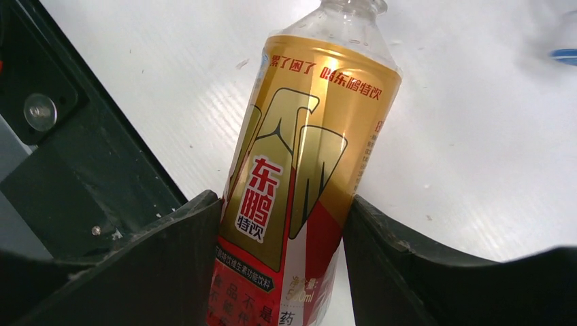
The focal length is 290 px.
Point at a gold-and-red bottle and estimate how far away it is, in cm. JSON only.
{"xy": [327, 84], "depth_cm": 10.7}
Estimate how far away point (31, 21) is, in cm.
23.8
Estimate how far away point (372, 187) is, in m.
0.218
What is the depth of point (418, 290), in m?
0.062
